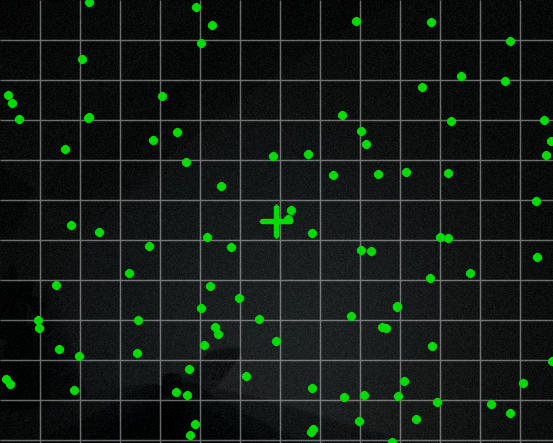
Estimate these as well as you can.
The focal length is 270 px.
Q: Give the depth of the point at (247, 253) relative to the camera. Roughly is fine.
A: 63 cm
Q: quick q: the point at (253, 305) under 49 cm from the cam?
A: no
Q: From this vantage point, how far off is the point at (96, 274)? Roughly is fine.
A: 77 cm
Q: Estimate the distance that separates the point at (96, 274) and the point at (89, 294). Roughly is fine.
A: 8 cm
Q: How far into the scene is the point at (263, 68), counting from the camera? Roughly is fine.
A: 62 cm
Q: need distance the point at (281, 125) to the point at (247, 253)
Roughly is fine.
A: 30 cm
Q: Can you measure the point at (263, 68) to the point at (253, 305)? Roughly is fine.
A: 56 cm
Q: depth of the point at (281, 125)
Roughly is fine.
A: 60 cm
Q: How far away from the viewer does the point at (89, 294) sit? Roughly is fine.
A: 71 cm
